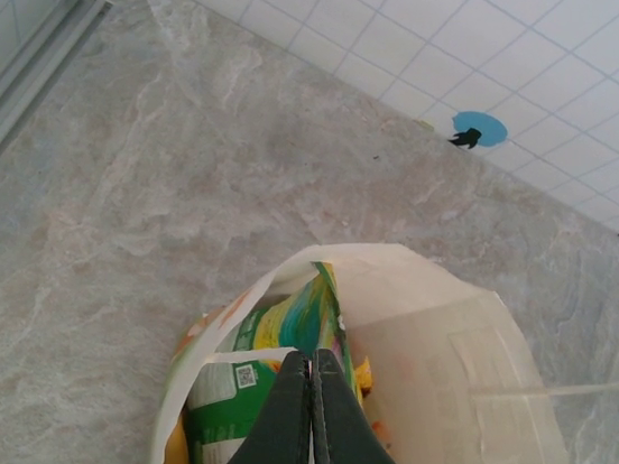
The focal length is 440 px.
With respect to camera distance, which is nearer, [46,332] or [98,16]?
[46,332]

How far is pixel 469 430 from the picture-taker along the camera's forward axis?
252 mm

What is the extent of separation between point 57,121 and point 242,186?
19.8cm

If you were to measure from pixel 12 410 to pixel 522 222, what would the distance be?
2.188ft

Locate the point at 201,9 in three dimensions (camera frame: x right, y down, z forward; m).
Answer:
(-0.141, -0.289, 0.559)

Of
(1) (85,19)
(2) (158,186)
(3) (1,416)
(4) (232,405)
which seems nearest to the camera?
(4) (232,405)

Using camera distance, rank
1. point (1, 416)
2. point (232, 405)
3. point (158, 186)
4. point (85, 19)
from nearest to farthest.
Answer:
point (232, 405), point (1, 416), point (158, 186), point (85, 19)

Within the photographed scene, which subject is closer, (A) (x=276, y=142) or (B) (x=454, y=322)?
(B) (x=454, y=322)

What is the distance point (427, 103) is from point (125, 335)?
508 millimetres

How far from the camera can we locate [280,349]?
242 mm

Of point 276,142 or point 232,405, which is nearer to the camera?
point 232,405

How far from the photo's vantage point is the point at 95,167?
0.435 meters

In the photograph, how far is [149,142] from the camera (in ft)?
1.532

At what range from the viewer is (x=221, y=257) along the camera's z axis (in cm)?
45.7

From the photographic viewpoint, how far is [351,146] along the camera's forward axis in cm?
58.3

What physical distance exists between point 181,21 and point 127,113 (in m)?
0.157

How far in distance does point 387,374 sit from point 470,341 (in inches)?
2.78

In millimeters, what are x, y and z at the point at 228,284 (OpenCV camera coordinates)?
(-83, 53, 450)

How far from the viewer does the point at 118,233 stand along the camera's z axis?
422 mm

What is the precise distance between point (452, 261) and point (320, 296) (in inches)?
15.37

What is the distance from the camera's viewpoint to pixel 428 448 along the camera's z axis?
271 mm

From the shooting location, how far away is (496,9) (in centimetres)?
50.1

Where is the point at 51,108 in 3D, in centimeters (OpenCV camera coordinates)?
(-26.2, -12.6, 43.6)
